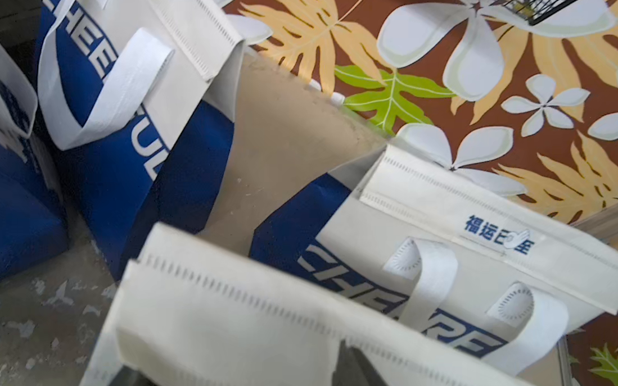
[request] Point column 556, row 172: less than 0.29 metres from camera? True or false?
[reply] False
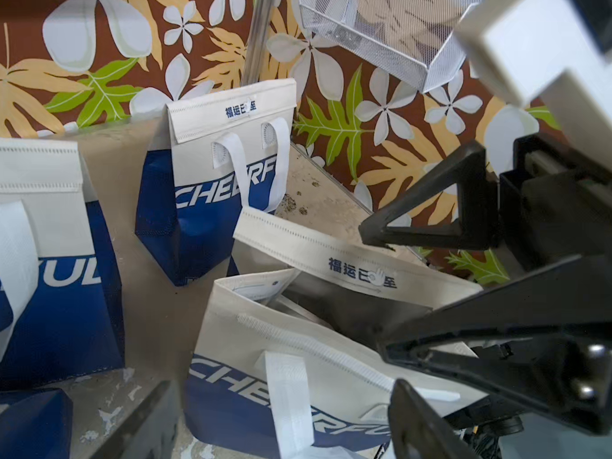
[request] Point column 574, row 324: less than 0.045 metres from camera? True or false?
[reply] False
